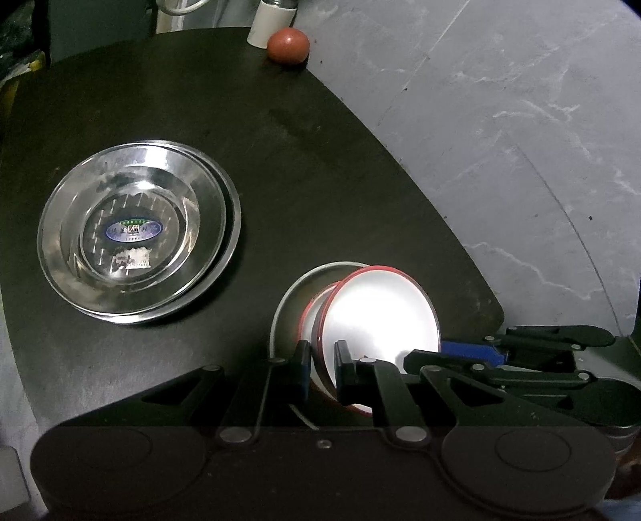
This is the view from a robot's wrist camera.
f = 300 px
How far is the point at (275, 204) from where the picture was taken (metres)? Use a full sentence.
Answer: The point at (275, 204) has a depth from the camera of 0.281 metres.
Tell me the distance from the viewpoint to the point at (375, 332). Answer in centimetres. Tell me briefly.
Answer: The point at (375, 332) is at a depth of 19.8 centimetres.
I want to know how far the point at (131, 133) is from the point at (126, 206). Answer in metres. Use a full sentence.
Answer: The actual distance between the point at (131, 133) and the point at (126, 206) is close to 0.111 metres.
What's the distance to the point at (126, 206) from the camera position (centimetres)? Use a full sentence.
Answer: The estimated depth of the point at (126, 206) from the camera is 20.9 centimetres.
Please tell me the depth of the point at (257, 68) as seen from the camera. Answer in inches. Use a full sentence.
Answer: Looking through the camera, the point at (257, 68) is about 14.9 inches away.
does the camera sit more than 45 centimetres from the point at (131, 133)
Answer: no
